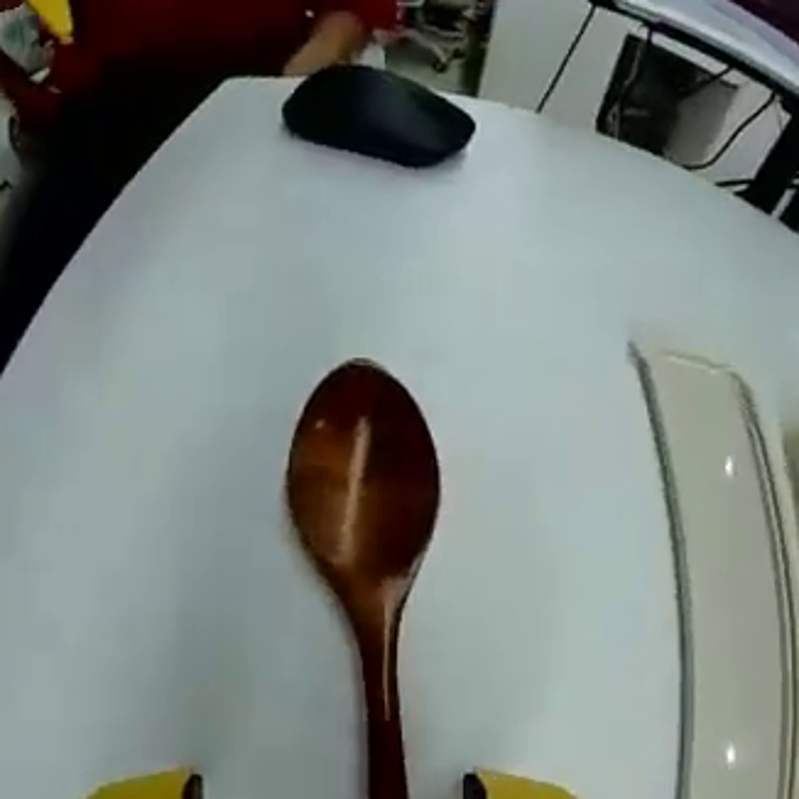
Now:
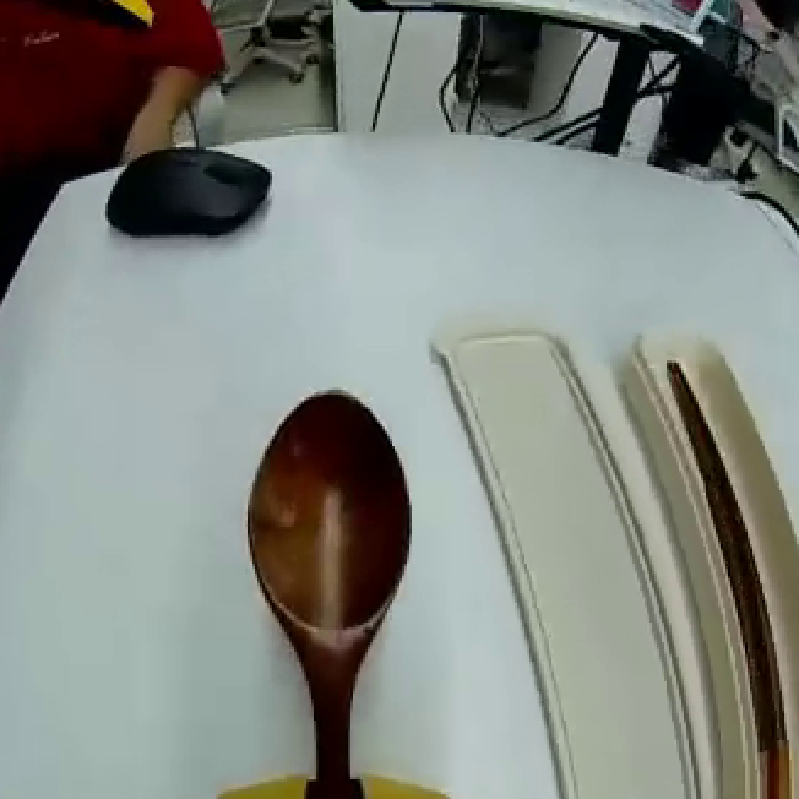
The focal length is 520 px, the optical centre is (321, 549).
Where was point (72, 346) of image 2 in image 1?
[220, 229]
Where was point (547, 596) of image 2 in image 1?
[707, 646]
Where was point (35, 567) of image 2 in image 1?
[121, 463]
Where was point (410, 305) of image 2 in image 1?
[609, 298]
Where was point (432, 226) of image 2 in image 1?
[629, 230]
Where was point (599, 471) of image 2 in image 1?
[765, 528]
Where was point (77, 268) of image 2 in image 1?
[235, 157]
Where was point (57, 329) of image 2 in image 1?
[204, 209]
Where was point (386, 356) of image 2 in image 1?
[584, 341]
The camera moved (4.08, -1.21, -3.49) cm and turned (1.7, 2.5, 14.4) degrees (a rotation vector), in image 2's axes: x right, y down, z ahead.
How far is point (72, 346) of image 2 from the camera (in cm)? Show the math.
Match in image 1: (220, 229)
Lens distortion: too large to triangulate
Depth: about 21.8 cm
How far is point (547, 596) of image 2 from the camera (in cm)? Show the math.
Match in image 1: (707, 646)
Lens distortion: too large to triangulate
Depth: about 16.6 cm
